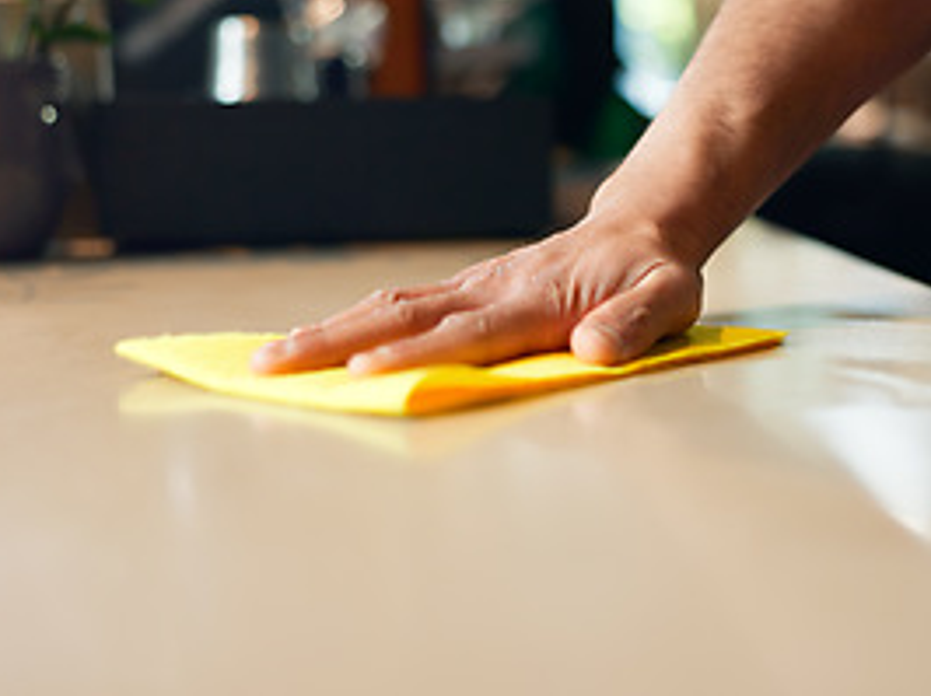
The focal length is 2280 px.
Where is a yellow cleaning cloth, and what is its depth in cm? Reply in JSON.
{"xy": [418, 382], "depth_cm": 90.7}
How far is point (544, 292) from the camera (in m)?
1.04
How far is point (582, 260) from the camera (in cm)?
107.1
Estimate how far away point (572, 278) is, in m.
1.05
